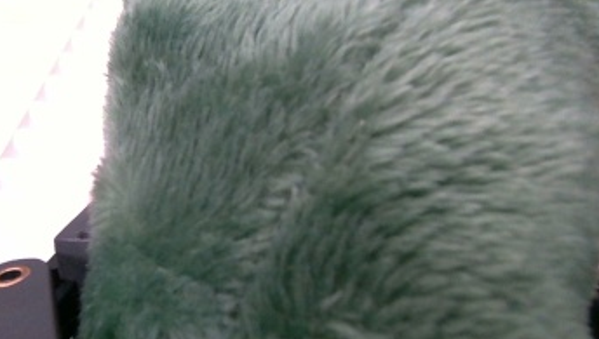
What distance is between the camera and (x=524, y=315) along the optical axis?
48mm

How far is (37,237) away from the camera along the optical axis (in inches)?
8.25

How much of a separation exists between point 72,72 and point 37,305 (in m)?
0.26

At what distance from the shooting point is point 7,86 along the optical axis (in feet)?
0.89

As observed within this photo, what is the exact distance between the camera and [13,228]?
213mm

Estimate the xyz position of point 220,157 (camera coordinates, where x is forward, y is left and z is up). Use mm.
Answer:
(61, 13, 2)

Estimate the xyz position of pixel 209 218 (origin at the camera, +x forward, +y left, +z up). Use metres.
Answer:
(0.061, 0.015, -0.008)

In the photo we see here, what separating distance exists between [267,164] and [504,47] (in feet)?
0.12

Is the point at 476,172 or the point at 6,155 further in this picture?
the point at 6,155

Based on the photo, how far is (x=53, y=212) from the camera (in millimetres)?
217

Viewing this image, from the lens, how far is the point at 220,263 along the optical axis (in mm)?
60

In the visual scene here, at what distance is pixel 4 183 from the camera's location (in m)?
0.23

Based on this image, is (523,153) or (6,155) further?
(6,155)

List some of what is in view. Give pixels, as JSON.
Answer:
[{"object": "green fur", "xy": [357, 174]}]

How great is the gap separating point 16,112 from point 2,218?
84 millimetres

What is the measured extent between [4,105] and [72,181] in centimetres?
9.9

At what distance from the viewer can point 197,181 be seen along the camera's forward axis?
0.06 metres
